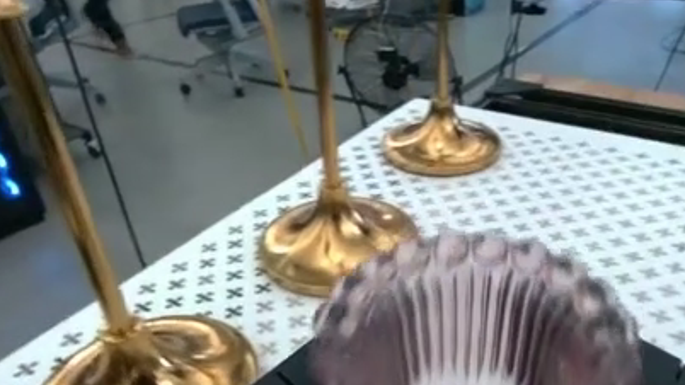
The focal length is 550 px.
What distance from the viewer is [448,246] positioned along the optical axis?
85mm

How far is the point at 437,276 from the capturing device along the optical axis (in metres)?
0.085

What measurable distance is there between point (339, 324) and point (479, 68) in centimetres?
346.9

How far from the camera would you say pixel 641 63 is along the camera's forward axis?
10.589 ft

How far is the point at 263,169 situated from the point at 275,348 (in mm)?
2340

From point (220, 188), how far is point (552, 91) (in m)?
1.872

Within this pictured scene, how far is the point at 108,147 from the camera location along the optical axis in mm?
2849

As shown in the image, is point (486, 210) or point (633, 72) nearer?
point (486, 210)

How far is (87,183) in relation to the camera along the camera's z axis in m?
2.529

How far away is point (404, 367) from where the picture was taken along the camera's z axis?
0.086 m

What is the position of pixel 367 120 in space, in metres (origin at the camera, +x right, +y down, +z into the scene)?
(0.135, -0.368, 2.859)

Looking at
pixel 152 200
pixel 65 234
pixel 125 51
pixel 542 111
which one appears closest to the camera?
pixel 542 111

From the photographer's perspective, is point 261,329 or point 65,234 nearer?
point 261,329

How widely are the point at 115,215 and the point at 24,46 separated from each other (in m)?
2.295

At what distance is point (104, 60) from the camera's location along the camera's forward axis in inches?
166.16

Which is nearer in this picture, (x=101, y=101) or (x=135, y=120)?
(x=135, y=120)

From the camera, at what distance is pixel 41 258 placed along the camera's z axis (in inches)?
80.81

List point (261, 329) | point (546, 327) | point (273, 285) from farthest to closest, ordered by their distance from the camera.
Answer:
1. point (273, 285)
2. point (261, 329)
3. point (546, 327)

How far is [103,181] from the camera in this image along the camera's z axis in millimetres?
2528

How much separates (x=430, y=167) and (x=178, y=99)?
330.8 cm

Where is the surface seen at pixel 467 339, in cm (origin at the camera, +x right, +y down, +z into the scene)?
(2.0, 2.4, 8.7)

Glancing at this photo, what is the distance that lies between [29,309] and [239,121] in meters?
1.471

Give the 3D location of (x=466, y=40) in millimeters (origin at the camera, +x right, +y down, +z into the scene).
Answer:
(890, -1088, 3925)
